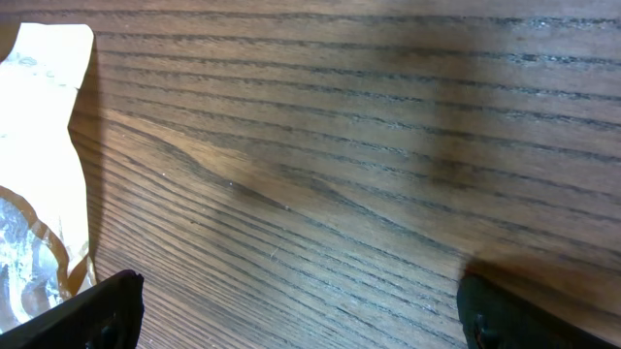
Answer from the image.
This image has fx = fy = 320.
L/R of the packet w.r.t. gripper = left
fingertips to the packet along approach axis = 4.4 centimetres
